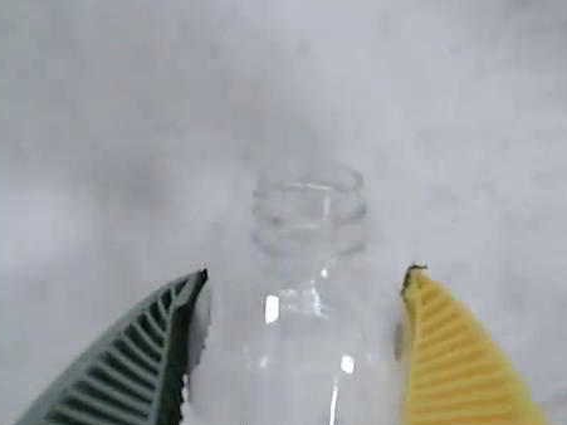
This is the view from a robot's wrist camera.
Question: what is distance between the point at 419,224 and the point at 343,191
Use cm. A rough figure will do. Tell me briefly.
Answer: About 2 centimeters apart.

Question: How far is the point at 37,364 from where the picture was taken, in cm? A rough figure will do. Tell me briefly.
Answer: About 16 centimeters from the camera.

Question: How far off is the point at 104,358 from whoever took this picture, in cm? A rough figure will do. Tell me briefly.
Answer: Roughly 10 centimeters.

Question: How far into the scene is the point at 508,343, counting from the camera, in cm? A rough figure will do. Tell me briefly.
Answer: Close to 17 centimeters.

